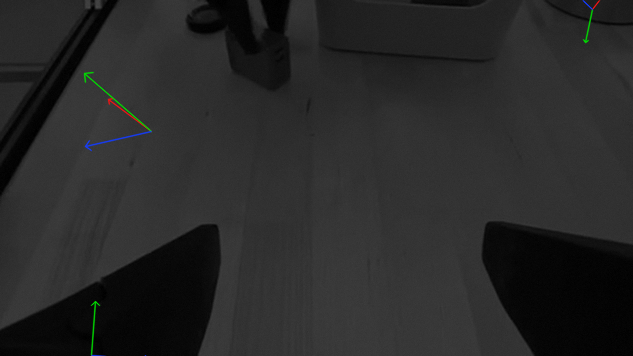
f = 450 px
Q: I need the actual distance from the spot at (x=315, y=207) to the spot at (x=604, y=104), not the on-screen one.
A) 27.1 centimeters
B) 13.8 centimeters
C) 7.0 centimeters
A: A) 27.1 centimeters
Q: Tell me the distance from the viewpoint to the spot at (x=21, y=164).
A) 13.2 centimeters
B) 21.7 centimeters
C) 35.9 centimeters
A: C) 35.9 centimeters
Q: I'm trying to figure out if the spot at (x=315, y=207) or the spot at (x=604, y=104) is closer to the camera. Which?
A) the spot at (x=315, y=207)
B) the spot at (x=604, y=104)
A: A) the spot at (x=315, y=207)
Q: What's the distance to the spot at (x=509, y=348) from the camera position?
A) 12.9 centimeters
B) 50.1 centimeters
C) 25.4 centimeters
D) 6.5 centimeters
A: C) 25.4 centimeters
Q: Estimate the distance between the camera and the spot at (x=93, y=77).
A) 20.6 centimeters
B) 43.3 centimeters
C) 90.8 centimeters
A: B) 43.3 centimeters
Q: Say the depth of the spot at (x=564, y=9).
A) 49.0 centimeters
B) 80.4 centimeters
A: A) 49.0 centimeters
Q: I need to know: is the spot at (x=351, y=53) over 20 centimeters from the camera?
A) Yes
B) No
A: A) Yes
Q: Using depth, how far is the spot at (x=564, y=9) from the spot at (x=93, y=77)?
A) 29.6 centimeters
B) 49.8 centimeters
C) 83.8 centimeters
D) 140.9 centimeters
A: B) 49.8 centimeters
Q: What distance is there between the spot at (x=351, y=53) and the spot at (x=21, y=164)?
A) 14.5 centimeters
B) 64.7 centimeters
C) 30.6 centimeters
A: C) 30.6 centimeters
